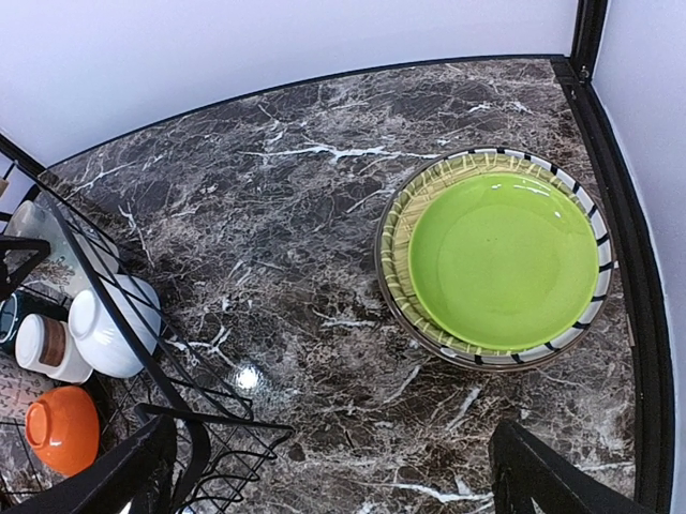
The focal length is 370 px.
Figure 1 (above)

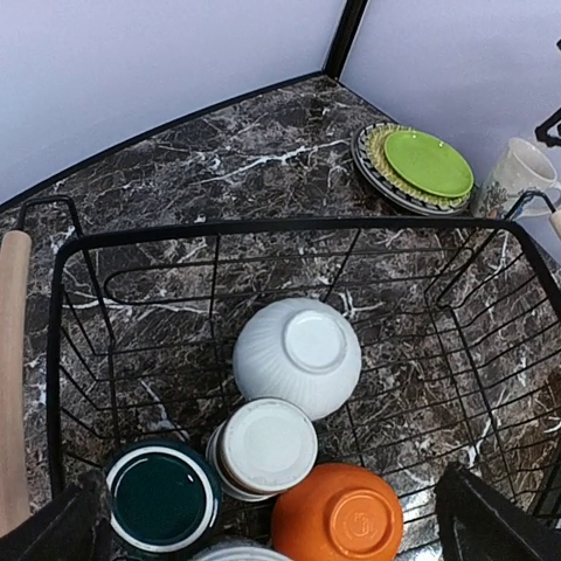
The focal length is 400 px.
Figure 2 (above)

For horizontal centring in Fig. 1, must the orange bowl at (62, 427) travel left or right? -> right
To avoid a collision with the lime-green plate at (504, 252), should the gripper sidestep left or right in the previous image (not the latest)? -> left
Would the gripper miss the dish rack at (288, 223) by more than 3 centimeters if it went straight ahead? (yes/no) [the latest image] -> no
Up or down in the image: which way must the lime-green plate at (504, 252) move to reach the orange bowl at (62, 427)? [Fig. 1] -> down
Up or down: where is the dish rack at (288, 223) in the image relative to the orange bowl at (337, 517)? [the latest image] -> up
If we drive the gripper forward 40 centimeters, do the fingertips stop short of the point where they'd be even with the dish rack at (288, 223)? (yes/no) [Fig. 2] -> no
